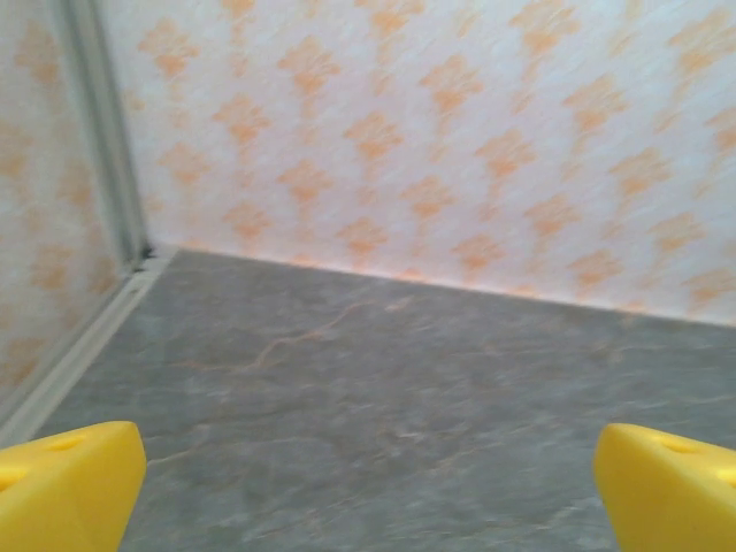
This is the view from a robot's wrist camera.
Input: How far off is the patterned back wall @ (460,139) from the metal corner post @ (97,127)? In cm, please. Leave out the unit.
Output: 38.7
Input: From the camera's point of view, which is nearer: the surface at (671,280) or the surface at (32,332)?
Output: surface at (32,332)
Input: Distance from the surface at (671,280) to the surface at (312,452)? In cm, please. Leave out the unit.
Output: 47.6
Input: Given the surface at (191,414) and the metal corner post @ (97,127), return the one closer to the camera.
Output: surface at (191,414)
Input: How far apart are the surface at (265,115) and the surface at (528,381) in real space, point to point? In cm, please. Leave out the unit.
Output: 38.6
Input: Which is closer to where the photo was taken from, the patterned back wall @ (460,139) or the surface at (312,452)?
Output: surface at (312,452)
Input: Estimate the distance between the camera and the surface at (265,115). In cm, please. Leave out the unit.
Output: 48.5
